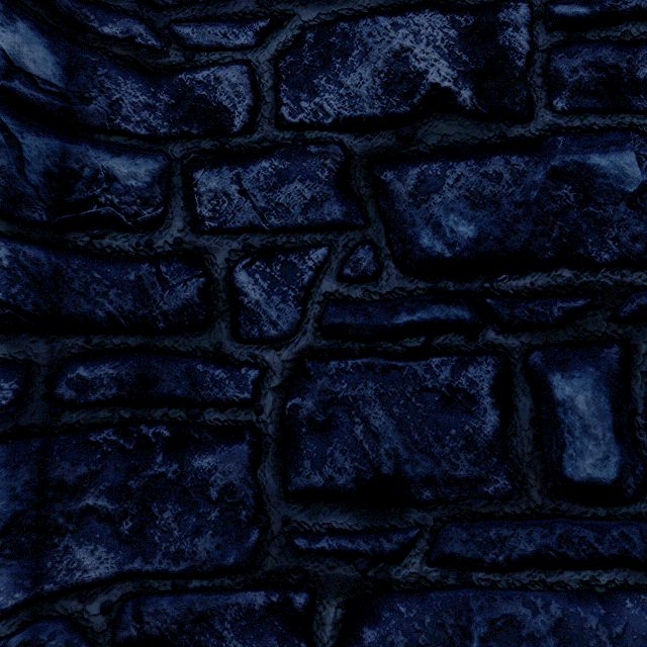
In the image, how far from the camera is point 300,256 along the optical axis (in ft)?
4.26

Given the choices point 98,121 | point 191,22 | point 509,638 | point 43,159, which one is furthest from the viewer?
point 191,22

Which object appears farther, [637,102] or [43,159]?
[637,102]

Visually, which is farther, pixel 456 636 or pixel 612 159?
pixel 612 159

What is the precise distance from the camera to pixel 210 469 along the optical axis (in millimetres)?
1208

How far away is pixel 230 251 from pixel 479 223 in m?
1.00

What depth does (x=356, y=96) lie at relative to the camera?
1376mm

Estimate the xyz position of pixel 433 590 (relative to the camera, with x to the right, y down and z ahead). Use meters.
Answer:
(0.39, 0.94, 1.14)

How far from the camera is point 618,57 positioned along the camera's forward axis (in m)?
1.37

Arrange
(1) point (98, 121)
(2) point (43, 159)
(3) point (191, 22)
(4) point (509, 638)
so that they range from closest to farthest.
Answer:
(4) point (509, 638), (2) point (43, 159), (1) point (98, 121), (3) point (191, 22)

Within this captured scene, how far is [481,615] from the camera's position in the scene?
1124 mm

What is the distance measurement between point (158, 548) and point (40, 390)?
700mm

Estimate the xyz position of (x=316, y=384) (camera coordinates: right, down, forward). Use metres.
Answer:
(-0.03, 0.23, 1.23)

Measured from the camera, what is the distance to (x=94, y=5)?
53.5 inches

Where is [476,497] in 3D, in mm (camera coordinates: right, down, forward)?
(554, 631, 1171)

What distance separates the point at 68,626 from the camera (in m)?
1.08

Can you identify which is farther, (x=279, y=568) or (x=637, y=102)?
(x=637, y=102)

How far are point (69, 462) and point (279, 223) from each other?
1158 millimetres

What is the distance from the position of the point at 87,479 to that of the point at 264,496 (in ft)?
2.06

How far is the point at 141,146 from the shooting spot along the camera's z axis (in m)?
1.35

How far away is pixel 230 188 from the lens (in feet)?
4.40

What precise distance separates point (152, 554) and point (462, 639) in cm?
113

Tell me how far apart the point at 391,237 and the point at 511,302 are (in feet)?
1.73
